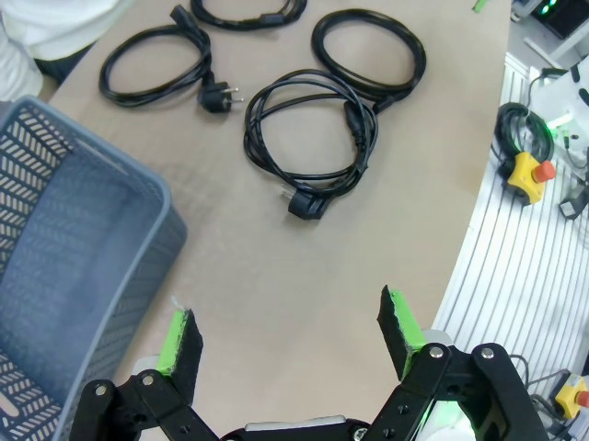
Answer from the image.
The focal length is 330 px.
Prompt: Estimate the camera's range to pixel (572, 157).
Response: approximately 57.8 cm

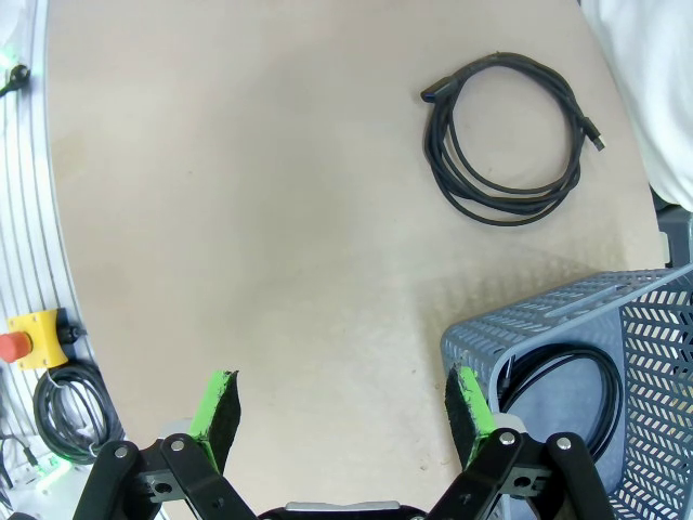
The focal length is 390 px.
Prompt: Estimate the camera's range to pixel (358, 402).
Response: approximately 32.4 cm

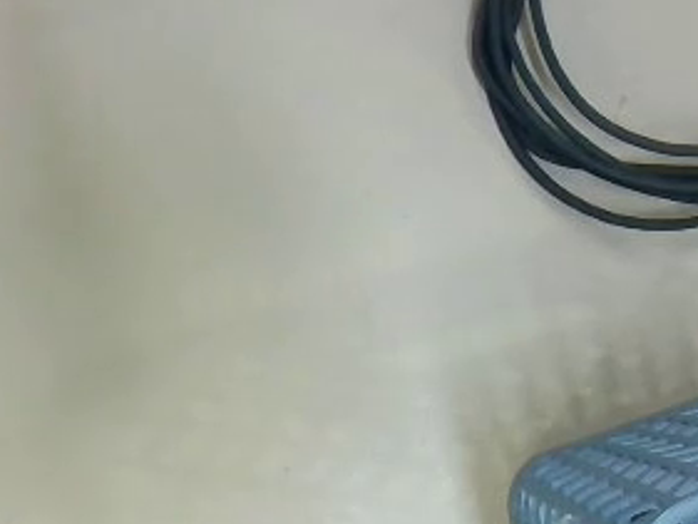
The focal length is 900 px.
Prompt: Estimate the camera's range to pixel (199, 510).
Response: approximately 31.0 cm

